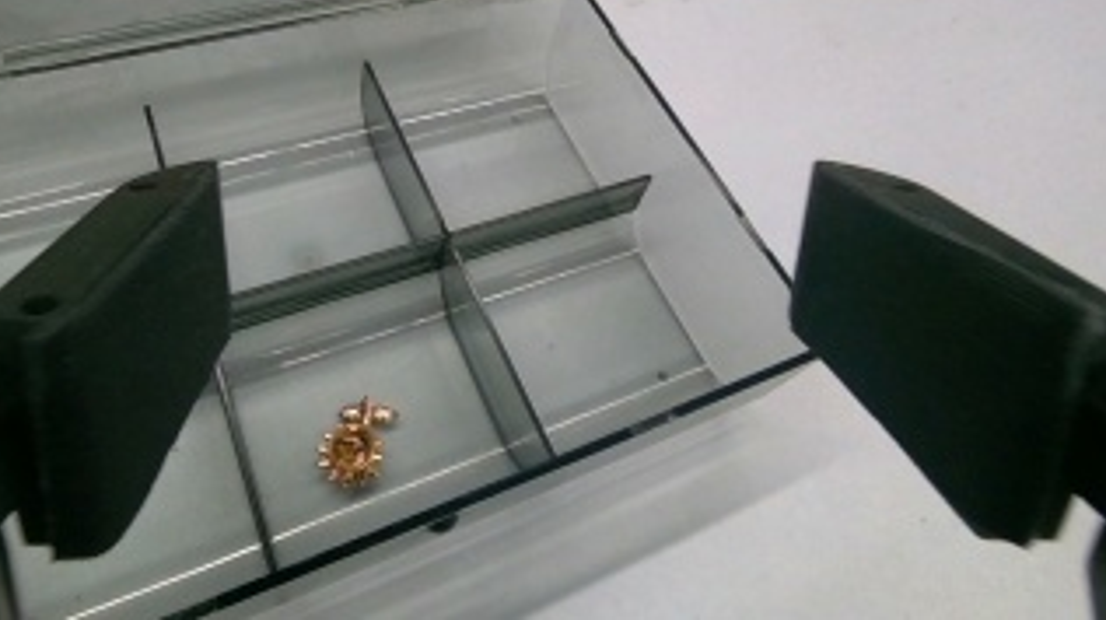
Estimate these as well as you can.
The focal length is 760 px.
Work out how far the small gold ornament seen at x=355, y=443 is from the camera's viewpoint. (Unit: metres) around 0.176 m
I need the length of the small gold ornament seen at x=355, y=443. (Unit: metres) around 0.021 m
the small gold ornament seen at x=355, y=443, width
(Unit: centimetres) around 1.5 cm
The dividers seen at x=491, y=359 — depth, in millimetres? around 177 mm
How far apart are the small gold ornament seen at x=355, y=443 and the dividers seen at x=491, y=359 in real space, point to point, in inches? around 1.5 in
